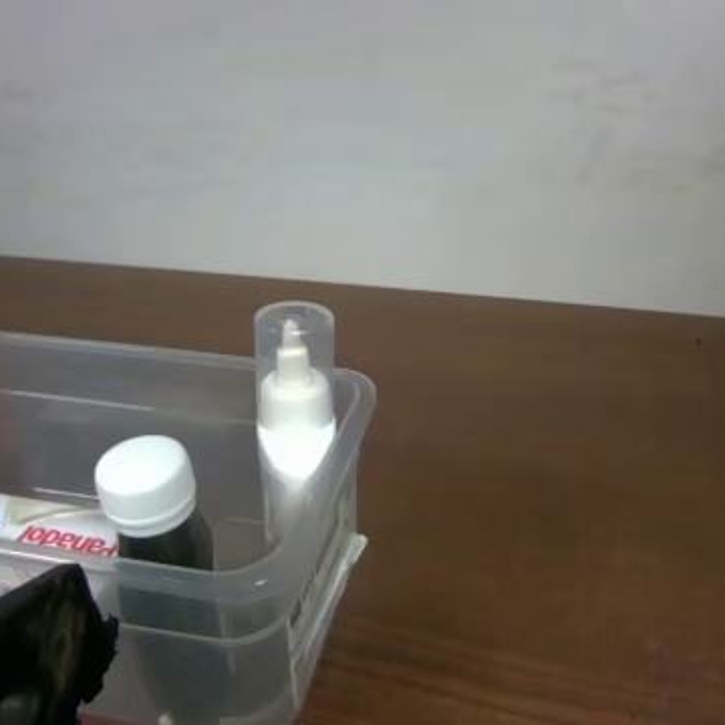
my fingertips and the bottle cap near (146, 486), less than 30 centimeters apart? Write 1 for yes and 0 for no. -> 1
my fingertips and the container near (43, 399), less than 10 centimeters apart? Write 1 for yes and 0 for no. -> 0
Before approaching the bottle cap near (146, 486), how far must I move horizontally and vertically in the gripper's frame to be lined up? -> 8.4 centimeters left and 5.3 centimeters down
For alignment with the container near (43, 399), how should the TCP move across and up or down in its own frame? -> 19.3 centimeters left and 9.0 centimeters down
